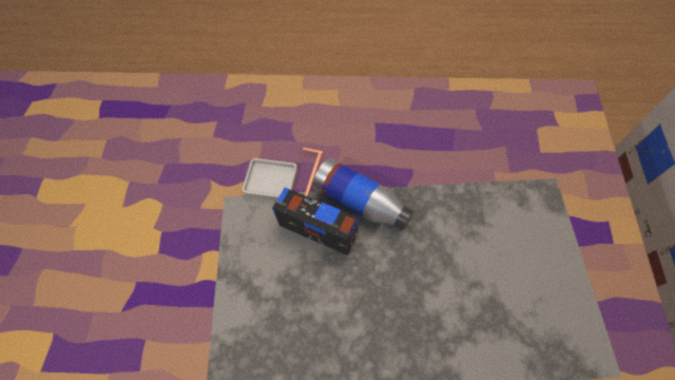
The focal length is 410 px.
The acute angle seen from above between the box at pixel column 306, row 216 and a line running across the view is 25°.
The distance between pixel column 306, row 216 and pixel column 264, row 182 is 121 millimetres.
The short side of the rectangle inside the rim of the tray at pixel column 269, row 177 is 53 millimetres.
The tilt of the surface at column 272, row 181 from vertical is 90°.
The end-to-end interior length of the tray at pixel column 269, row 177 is 64 millimetres.
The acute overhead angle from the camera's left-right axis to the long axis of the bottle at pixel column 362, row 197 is 33°.
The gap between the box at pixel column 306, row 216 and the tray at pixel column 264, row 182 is 9 millimetres.
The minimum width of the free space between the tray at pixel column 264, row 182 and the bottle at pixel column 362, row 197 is 33 millimetres.
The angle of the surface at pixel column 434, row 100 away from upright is 90°.
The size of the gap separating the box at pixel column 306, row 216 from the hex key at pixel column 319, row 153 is 17 millimetres.
